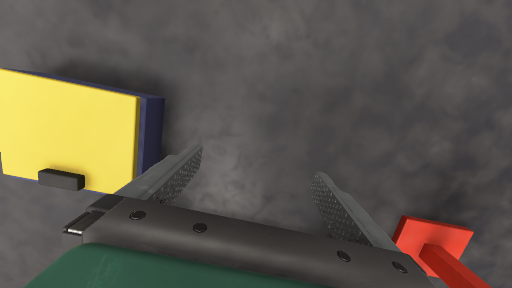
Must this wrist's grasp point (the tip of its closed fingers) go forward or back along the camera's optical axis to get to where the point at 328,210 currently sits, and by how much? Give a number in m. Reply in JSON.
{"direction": "back", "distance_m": 0.041}

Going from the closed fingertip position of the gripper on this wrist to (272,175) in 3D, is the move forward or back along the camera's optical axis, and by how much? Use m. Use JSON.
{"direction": "forward", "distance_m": 0.091}

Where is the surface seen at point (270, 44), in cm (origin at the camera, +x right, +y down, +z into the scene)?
(1.8, -12.3, 23.4)

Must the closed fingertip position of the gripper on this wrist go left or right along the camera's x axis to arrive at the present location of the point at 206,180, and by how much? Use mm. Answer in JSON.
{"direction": "left", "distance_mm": 74}

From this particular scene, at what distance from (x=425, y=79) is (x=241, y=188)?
283 millimetres

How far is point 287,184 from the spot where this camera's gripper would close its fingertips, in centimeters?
11.0

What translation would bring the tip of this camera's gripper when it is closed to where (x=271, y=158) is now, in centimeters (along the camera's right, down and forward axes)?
(2.0, -0.5, 8.5)

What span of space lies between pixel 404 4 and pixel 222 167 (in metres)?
0.302

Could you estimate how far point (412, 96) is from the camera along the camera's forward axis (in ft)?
0.808

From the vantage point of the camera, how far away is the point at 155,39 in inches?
9.24

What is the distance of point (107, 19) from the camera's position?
0.230 meters

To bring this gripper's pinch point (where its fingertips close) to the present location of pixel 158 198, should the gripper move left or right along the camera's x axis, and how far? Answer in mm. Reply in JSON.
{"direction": "left", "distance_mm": 53}

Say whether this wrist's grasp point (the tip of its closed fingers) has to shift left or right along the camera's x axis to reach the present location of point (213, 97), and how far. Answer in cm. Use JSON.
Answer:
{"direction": "left", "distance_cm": 5.8}

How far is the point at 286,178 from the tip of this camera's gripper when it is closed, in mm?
105

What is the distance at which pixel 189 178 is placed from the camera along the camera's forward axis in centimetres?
15.5

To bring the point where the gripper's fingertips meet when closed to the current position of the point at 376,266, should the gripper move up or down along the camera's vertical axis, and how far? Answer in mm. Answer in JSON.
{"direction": "down", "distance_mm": 17}

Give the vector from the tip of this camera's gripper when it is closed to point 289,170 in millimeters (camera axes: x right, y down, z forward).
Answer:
(47, 13, 89)

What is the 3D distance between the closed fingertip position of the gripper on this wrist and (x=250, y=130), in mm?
88

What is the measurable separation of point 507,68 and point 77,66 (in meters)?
0.544

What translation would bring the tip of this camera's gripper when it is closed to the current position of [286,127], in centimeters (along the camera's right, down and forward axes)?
(4.0, -4.8, 7.4)
